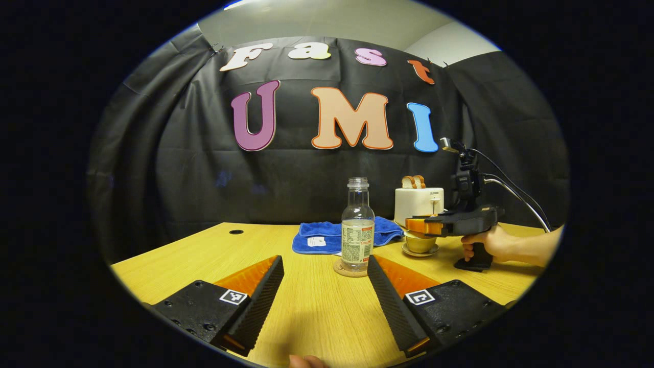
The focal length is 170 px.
Camera distance of the teacup at [420, 243]?
286 mm
What's the distance from my viewpoint to the coaster at [350, 269]?
270 mm
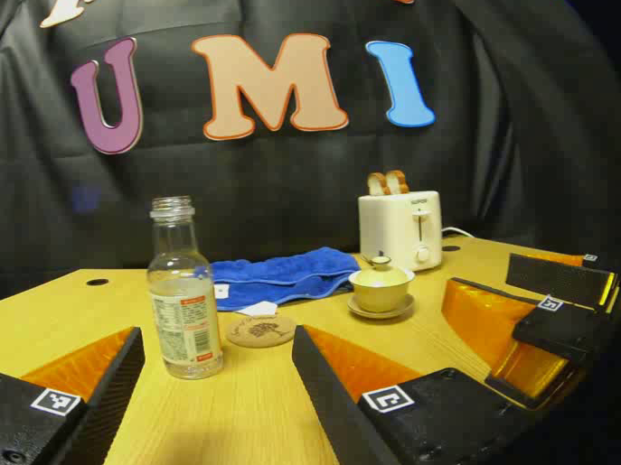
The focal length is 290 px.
Camera distance of the table at [0, 328]?
235 mm
What's the distance from my viewpoint to the coaster at [260, 329]?
354 mm
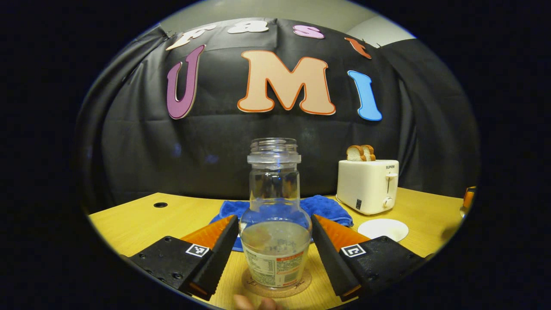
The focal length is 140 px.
Camera distance of point [273, 212]?
96 mm
What's the distance from my viewpoint to point [298, 119]?
436 mm
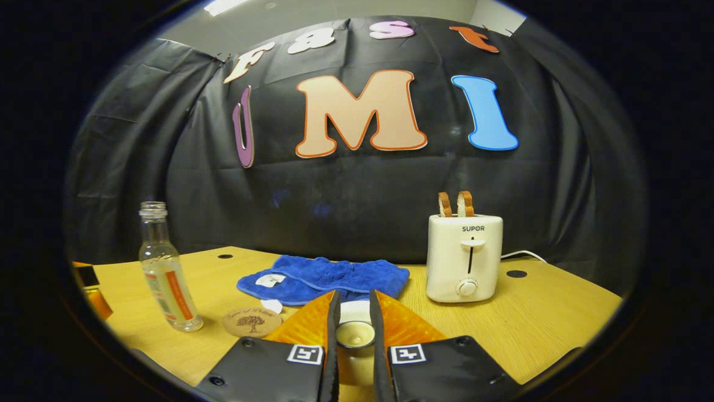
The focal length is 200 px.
Camera distance of point [275, 242]?
645 mm
What's the distance from my viewpoint to point [210, 181]?
695 mm
